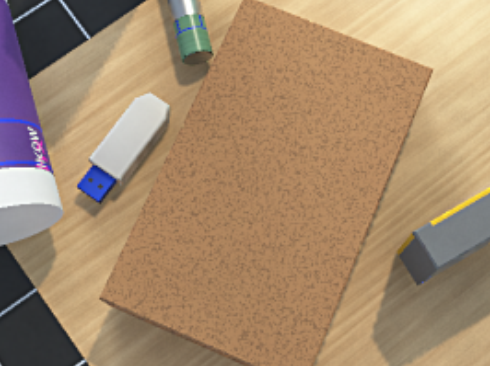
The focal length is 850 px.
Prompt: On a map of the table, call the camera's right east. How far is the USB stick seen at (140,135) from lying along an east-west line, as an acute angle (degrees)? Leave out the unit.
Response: 55

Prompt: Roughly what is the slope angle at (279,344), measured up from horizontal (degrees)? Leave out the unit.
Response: 0

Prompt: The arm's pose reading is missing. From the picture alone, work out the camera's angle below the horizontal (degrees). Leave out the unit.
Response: 75

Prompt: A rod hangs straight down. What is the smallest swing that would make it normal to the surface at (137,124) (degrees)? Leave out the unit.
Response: 0

